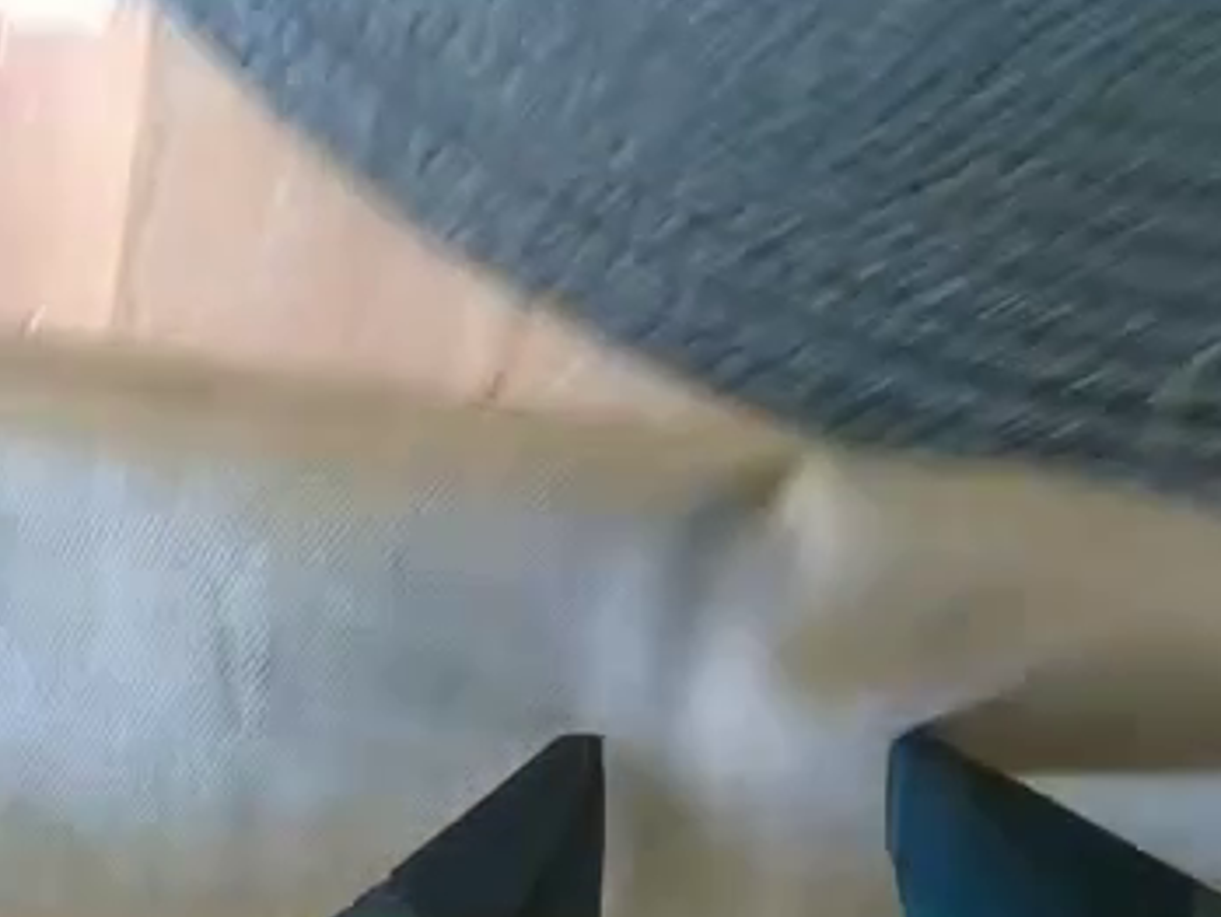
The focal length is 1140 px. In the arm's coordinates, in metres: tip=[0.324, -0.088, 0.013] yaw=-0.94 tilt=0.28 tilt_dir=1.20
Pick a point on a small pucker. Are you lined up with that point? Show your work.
Small pucker: at (792, 603)
Going straight down, the gripper lands at: (756, 757)
Offset right in the image ~ 0.004 m
Offset up in the image ~ 0.017 m
Image right, in the arm's axes = (cos(yaw), sin(yaw)) = (cos(-0.94), sin(-0.94)) = (0.590, -0.808)
Image up, in the arm's axes = (-sin(yaw), cos(yaw)) = (0.808, 0.590)
Move = offset right * image right + offset up * image up = 0.004 * (0.590, -0.808) + 0.017 * (0.808, 0.590) = (0.016, 0.007) m
New position = tip + move = (0.324, -0.088) + (0.016, 0.007) = (0.340, -0.081) m
Length of the move = sqrt(0.016**2 + 0.007**2) = 0.017 m
Lined up (within 0.02 m)? 0.017 < 0.02, so yes
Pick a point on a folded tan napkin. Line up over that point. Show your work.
Folded tan napkin: at (148, 621)
Going straight down, the gripper lands at: (756, 757)
Offset right in the image ~ -0.072 m
Offset up in the image ~ 0.014 m
Image right, in the arm's axes = (cos(yaw), sin(yaw)) = (cos(-0.94), sin(-0.94)) = (0.590, -0.808)
Image up, in the arm's axes = (-sin(yaw), cos(yaw)) = (0.808, 0.590)
Move = offset right * image right + offset up * image up = -0.072 * (0.590, -0.808) + 0.014 * (0.808, 0.590) = (-0.031, 0.066) m
New position = tip + move = (0.324, -0.088) + (-0.031, 0.066) = (0.293, -0.022) m
Length of the move = sqrt((-0.031)**2 + 0.066**2) = 0.073 m
Lined up before moving (within 0.02 m)? 0.073 >= 0.02, so no
